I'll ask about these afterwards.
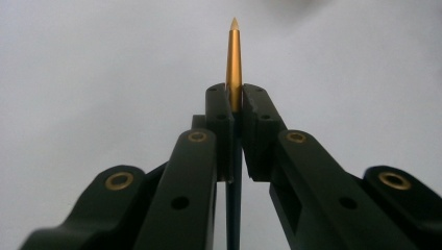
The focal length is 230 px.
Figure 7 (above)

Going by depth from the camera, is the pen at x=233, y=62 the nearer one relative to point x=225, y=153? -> No
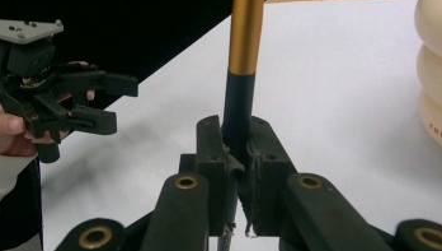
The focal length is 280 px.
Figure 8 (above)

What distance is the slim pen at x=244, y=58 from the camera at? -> 0.082 m
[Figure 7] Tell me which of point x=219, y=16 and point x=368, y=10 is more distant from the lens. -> Point x=368, y=10
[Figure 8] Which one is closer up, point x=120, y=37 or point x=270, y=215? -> Point x=270, y=215
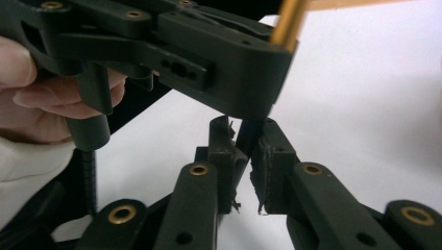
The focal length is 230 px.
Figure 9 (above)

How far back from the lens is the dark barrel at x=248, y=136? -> 0.087 m
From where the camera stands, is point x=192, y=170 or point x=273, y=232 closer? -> Point x=192, y=170
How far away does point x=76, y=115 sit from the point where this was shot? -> 0.132 m
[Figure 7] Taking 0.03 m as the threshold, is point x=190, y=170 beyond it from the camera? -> Yes
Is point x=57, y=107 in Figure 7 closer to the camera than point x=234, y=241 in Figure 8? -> Yes
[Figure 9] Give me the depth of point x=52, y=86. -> 0.115 m
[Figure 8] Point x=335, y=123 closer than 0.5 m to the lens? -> Yes
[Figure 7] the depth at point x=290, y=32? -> 0.217 m
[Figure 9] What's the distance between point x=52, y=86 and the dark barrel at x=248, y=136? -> 0.104 m
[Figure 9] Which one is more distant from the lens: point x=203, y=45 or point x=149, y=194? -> Point x=149, y=194
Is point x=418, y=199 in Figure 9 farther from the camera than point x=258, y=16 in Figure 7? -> No
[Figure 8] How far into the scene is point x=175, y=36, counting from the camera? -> 1.123 m
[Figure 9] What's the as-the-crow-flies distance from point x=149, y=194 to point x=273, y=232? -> 0.167 m
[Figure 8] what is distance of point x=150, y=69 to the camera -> 1.106 m
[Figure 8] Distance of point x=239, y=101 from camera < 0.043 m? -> No
